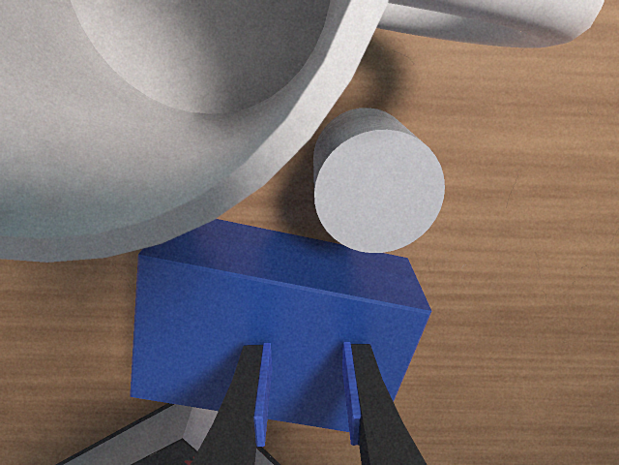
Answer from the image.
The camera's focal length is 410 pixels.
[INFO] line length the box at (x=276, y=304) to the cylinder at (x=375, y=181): 4.5 cm.
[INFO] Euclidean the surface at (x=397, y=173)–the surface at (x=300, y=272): 4.2 cm.
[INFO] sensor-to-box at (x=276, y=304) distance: 11.8 cm.
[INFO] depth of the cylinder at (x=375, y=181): 10.1 cm.
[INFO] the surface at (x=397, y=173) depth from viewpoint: 10.0 cm.
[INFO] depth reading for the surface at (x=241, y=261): 12.1 cm.
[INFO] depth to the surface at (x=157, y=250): 11.6 cm.
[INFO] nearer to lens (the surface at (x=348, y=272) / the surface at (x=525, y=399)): The surface at (x=348, y=272).
